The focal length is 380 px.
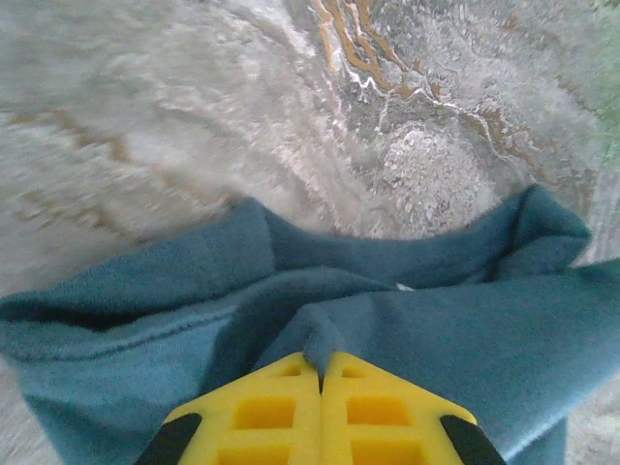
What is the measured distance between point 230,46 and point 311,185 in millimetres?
49

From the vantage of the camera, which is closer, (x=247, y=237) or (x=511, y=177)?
(x=247, y=237)

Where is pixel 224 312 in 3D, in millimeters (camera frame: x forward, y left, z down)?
(108, 26, 23)

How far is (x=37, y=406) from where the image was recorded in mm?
92

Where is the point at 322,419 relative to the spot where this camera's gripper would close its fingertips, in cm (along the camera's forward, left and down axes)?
(-3.1, 0.0, -0.5)

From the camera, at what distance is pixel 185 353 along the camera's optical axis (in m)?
0.103

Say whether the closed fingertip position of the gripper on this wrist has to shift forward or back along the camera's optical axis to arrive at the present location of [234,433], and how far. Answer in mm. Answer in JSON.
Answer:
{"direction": "back", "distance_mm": 35}

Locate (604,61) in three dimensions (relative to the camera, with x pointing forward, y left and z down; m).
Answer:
(0.196, -0.151, -0.090)

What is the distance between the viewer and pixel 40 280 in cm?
9.7

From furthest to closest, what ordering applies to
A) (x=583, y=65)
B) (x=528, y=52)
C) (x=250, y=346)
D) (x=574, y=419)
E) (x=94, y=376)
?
(x=574, y=419)
(x=583, y=65)
(x=528, y=52)
(x=250, y=346)
(x=94, y=376)

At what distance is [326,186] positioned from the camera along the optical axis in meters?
0.132

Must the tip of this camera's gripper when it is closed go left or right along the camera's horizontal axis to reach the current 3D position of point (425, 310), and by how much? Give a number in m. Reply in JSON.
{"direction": "right", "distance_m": 0.037}

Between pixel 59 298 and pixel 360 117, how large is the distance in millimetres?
104

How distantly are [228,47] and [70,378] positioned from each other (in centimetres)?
9.4

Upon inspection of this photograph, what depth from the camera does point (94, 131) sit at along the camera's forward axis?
0.309 feet

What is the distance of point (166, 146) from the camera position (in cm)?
10.3

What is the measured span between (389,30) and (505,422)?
0.130 metres

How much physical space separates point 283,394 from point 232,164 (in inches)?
2.73

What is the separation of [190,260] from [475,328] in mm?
96

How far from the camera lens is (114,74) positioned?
93 mm

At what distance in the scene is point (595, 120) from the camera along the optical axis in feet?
0.679

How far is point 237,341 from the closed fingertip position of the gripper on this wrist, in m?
0.031

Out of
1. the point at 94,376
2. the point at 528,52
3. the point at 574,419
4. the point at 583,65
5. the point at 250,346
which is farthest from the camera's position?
the point at 574,419

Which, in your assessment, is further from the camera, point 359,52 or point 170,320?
point 359,52

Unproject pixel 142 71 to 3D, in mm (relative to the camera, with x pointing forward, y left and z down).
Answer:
(96, 44, -41)

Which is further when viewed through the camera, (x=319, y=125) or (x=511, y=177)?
(x=511, y=177)

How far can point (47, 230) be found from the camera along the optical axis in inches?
3.73
